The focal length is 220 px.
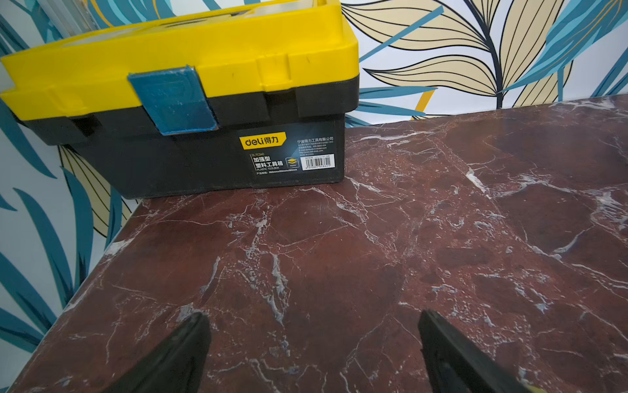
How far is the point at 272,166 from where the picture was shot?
28.0cm

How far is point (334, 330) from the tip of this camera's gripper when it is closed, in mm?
104

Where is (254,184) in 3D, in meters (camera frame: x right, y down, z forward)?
(-0.082, -0.014, 0.303)

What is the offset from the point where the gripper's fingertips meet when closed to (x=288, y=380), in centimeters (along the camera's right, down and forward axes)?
(-1.9, 7.8, 6.8)

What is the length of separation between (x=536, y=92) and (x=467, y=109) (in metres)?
0.124

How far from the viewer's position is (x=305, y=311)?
7.67 inches

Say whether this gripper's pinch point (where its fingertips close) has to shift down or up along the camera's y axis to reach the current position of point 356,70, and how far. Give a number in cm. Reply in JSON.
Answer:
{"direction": "up", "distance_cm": 15.5}

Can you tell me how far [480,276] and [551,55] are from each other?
0.418 meters

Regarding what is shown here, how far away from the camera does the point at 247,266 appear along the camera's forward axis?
23.3cm

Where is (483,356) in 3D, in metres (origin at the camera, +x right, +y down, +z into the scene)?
(0.052, 0.046, 0.067)

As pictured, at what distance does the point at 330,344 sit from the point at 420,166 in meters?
0.241

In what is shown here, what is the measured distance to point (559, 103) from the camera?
37.5 centimetres

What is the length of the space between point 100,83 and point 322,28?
8.23 inches

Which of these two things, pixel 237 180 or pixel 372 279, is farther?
pixel 237 180

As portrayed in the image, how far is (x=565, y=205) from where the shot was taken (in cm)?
23.8

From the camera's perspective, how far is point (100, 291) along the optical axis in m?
0.233

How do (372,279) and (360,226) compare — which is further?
(360,226)

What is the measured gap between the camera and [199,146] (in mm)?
260

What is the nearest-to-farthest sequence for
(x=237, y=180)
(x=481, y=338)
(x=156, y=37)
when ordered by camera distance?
1. (x=481, y=338)
2. (x=156, y=37)
3. (x=237, y=180)

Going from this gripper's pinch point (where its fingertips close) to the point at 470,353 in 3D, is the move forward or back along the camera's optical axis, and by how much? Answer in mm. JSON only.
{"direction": "back", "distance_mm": 26}

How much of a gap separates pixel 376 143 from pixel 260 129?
198 millimetres

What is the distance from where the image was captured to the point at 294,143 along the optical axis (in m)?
0.257

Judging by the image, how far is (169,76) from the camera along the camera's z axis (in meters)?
0.198

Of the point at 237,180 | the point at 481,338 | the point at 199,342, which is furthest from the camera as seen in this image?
the point at 237,180

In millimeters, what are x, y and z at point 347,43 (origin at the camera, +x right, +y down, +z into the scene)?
(28, -120, 186)

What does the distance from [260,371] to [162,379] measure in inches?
4.96

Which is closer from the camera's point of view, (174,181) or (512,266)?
(512,266)
